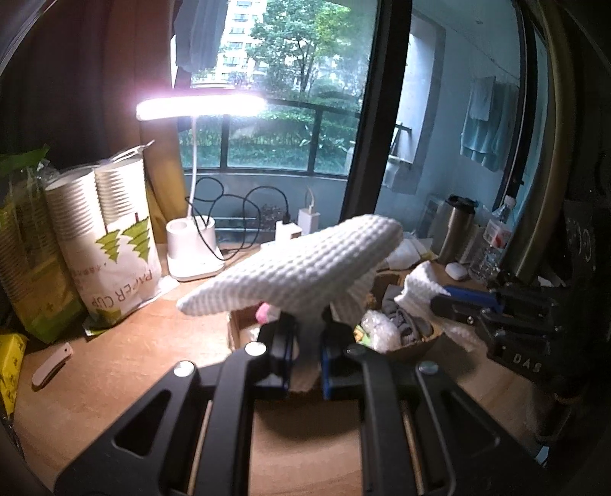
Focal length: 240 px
farther one between the cardboard box at (416, 343) and the white waffle-weave cloth at (298, 267): The cardboard box
the spot at pixel (201, 204) depth estimate: 43.3 centimeters
lens-to-spot at pixel (162, 147) distance: 31.3 centimeters
the spot at pixel (376, 313) z-depth: 29.1 centimeters
